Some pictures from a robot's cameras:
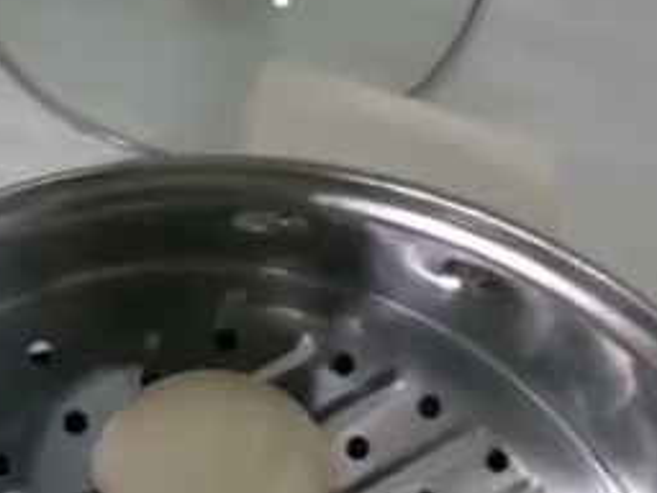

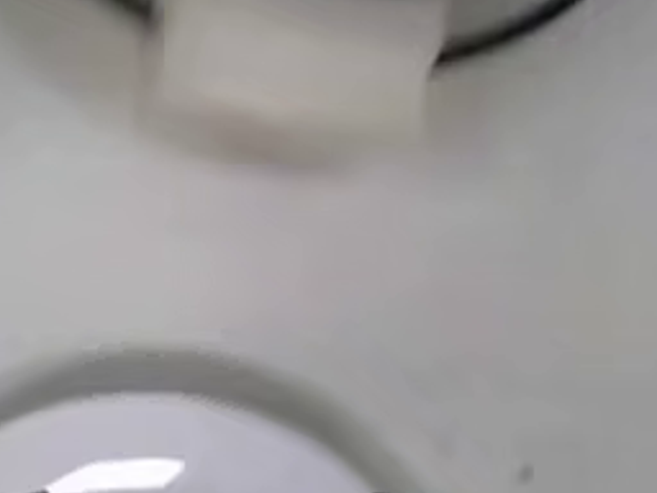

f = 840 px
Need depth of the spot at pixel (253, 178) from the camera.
about 43.5 cm
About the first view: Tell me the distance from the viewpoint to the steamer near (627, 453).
about 21.9 cm
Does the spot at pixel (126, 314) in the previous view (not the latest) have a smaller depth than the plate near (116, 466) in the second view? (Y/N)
Y
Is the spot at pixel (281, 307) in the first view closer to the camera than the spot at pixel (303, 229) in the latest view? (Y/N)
Y
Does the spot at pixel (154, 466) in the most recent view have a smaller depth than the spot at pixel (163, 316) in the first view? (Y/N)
N
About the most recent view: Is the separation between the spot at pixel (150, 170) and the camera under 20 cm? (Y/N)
N
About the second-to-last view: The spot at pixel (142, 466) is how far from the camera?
about 21.3 cm
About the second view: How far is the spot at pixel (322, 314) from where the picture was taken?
about 43.0 cm
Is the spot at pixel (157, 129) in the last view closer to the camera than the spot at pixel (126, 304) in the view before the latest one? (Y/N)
N
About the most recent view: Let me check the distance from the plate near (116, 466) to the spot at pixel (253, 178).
about 16.0 cm
